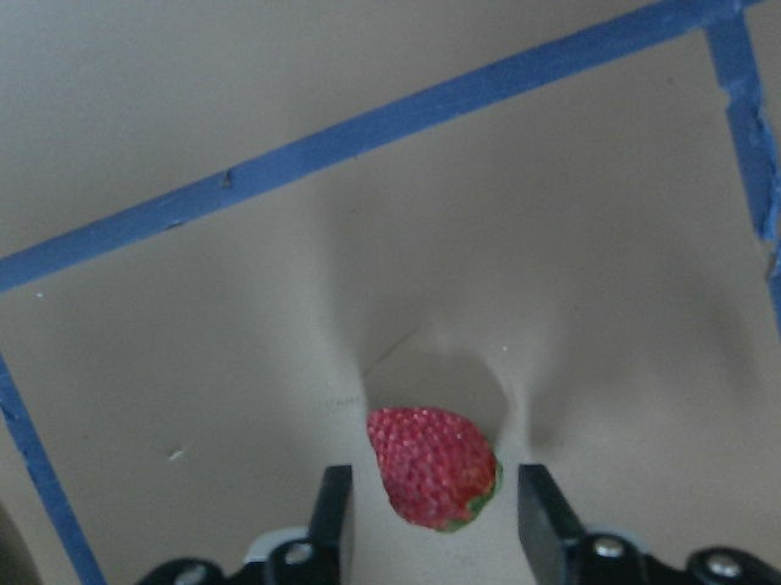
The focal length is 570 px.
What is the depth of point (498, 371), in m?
0.165
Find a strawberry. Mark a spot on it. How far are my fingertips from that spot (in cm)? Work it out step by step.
Where the fingertips would meet: at (435, 498), depth: about 16.0 cm
Strawberry: at (441, 469), depth: about 14.9 cm
Ahead = object depth - fingertip depth = 14.9 - 16.0 = -1.1 cm
Right of the fingertips: about 0.1 cm
Down from the fingertips: about -1.1 cm
Straight-line distance = sqrt(ahead^2 + right^2 + down^2) = sqrt((-1.1)^2 + 0.1^2 + (-1.1)^2) = 1.6 cm
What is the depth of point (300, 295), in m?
0.168
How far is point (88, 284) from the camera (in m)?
0.176
